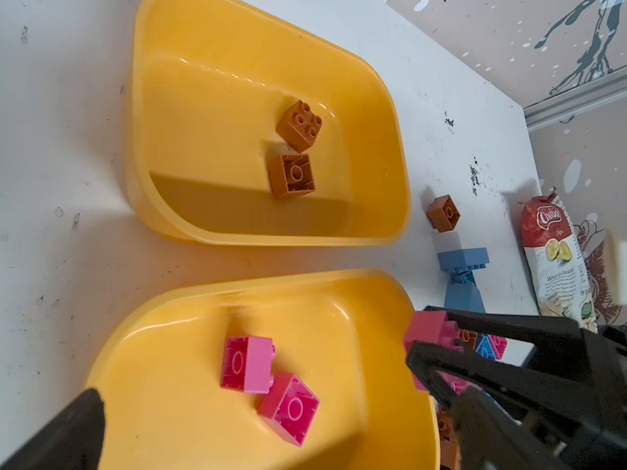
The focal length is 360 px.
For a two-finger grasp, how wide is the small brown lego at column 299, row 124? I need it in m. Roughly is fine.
0.04
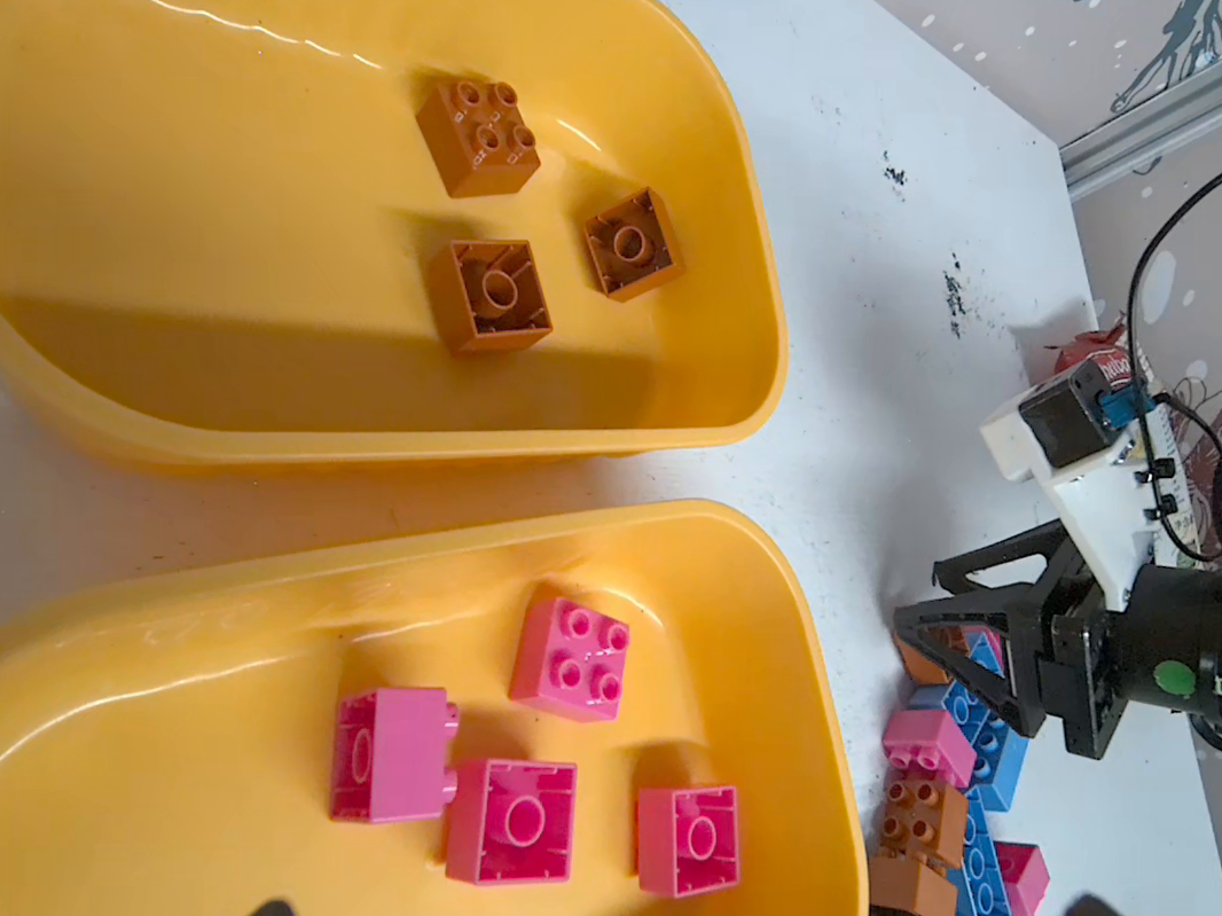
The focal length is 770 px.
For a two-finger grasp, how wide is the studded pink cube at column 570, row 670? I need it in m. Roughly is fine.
0.04
